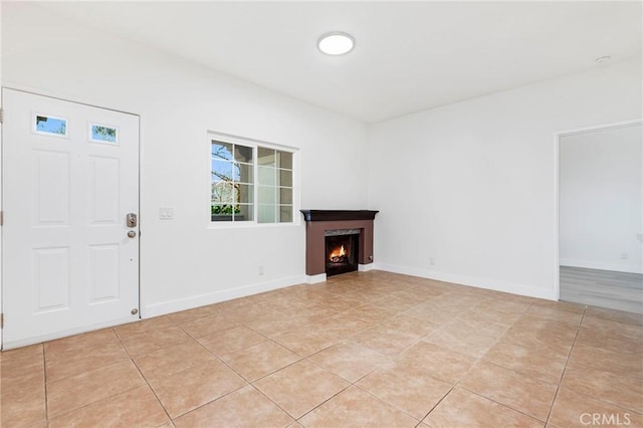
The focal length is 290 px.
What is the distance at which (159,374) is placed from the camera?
2006 mm

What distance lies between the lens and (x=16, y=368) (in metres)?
2.09

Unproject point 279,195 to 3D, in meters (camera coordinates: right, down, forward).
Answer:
(-0.66, -0.29, 4.51)

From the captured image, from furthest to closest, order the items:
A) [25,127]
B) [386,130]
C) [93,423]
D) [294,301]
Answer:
[386,130], [294,301], [25,127], [93,423]

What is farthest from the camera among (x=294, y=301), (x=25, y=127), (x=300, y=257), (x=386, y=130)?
(x=386, y=130)

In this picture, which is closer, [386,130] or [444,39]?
[444,39]

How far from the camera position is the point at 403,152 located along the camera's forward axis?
5.36 meters

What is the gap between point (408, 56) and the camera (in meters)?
3.28

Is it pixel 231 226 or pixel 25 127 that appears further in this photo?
pixel 231 226

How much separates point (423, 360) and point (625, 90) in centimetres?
395

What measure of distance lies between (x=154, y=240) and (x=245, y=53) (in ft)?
7.60

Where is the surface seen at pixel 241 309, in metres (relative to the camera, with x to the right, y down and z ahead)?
(-0.93, 1.12, 3.34)

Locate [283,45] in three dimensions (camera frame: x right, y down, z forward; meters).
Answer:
(-0.40, -1.81, 3.08)

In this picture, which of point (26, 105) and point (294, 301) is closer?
point (26, 105)

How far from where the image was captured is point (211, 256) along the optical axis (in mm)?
3568

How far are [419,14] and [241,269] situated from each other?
345 cm

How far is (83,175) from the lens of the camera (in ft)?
8.91

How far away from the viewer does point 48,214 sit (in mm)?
2553

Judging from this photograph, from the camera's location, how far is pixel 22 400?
1.73 m

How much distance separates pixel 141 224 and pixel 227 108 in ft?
5.87

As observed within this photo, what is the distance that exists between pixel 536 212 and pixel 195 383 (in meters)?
4.42

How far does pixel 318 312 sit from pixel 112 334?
2.02 meters

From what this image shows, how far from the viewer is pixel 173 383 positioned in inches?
74.6
